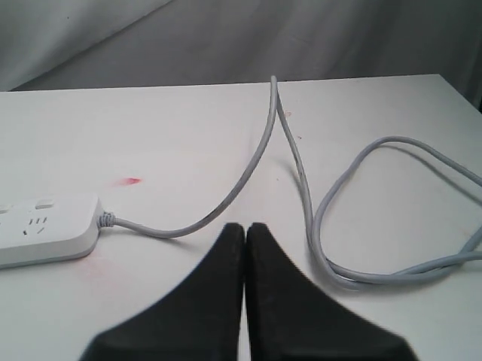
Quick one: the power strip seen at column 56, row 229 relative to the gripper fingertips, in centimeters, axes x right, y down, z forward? [-16.9, 2.4, 22.1]
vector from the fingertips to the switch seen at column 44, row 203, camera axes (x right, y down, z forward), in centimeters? [-19.7, 0.4, 25.3]
